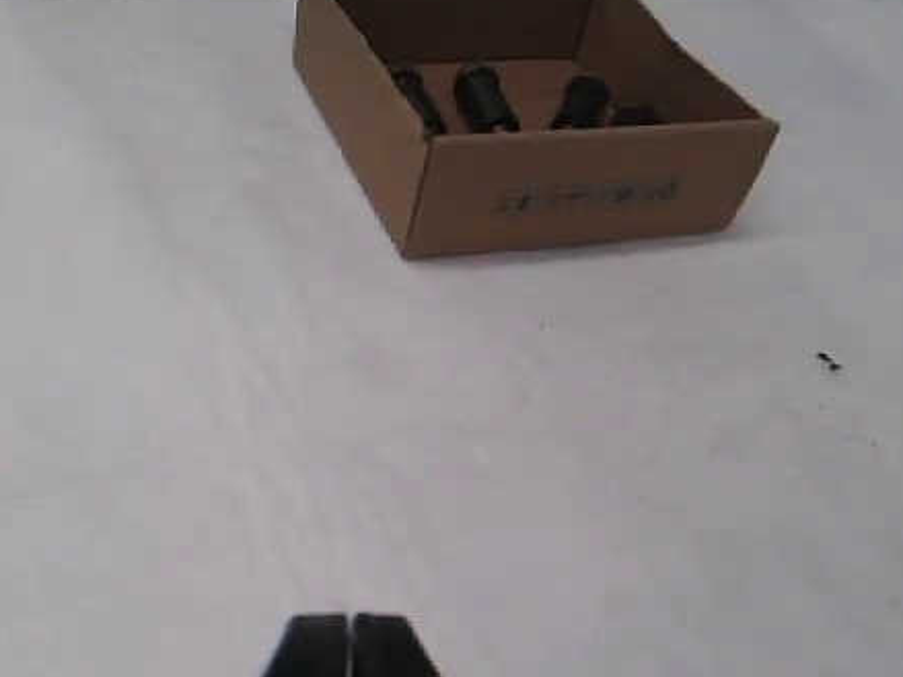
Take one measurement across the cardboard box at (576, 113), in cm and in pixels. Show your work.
True size: about 18.6 cm
Opposite edges: (321, 113), (760, 113)
Size in the image = 760 - 321 = 439 px
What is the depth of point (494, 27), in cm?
51.0
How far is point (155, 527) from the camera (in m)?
0.30
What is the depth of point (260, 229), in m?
0.41
